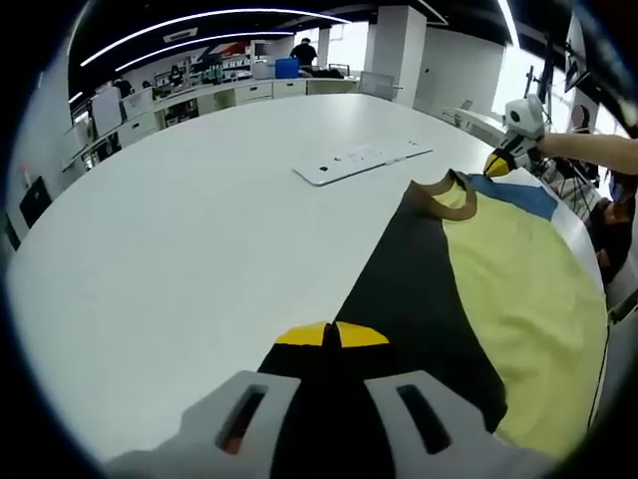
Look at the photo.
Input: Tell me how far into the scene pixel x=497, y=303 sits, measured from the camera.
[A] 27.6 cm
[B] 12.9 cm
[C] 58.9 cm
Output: B
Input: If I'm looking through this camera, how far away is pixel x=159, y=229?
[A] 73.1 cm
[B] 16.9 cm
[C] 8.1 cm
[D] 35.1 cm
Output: B
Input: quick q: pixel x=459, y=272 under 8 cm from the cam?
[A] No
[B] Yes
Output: A
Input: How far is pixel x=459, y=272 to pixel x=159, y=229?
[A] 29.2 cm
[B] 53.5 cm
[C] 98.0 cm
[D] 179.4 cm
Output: A
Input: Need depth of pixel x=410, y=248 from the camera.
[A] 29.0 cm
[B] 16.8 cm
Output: B
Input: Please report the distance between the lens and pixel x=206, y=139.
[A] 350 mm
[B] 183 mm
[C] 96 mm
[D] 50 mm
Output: A
